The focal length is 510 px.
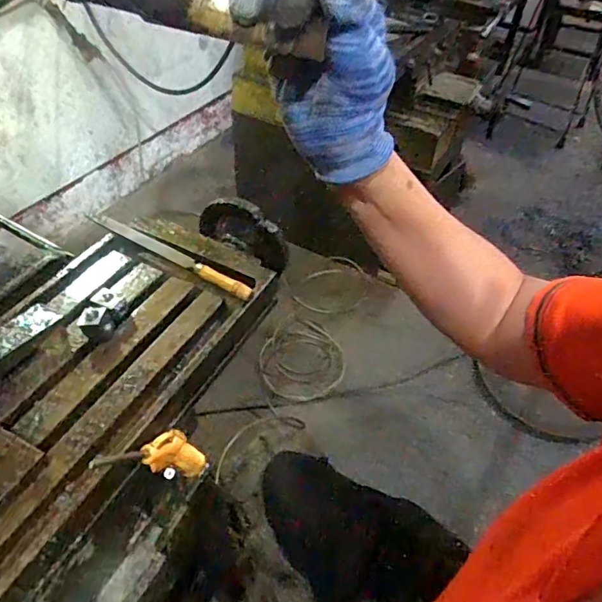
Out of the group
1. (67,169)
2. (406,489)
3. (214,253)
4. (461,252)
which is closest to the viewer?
(461,252)

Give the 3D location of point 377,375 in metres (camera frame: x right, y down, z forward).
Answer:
(0.246, 0.239, 1.624)

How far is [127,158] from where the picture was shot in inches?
85.72

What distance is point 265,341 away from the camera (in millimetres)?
1670

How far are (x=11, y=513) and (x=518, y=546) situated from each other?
1.333 ft

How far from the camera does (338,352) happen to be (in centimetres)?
170.1

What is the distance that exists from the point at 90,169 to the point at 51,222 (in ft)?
0.889

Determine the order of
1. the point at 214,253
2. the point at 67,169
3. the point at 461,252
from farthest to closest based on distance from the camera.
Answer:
the point at 67,169
the point at 214,253
the point at 461,252

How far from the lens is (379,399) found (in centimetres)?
157.7

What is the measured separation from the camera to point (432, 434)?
4.894ft

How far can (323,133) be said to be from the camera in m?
0.300

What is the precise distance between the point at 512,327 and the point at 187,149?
2.290 m

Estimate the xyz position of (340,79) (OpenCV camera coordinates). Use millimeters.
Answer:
(21, -119, 269)

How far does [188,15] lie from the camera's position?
0.954 feet

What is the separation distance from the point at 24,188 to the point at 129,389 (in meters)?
1.636

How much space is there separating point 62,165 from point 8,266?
1.544 m

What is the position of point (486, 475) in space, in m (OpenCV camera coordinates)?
(0.506, 0.477, 1.379)

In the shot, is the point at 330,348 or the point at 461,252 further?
the point at 330,348

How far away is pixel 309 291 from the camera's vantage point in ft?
6.134

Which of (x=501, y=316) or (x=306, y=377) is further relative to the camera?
(x=306, y=377)

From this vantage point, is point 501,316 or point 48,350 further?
point 48,350

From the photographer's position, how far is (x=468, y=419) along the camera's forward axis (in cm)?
150.5

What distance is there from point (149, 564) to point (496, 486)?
41.94 inches
